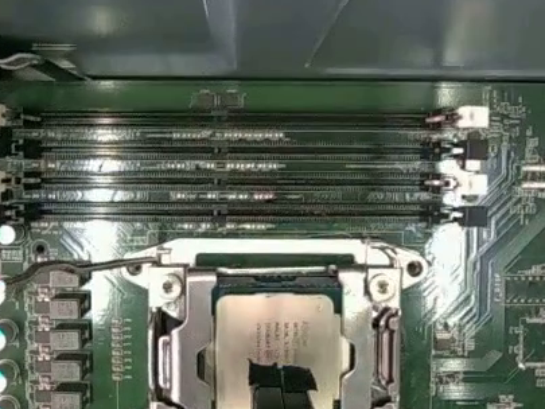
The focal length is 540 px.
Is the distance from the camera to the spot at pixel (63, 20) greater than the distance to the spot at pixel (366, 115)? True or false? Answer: false
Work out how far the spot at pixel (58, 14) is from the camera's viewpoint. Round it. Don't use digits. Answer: twelve centimetres
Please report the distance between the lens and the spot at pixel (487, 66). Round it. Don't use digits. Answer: seventeen centimetres
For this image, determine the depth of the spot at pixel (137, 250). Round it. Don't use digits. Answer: eighteen centimetres
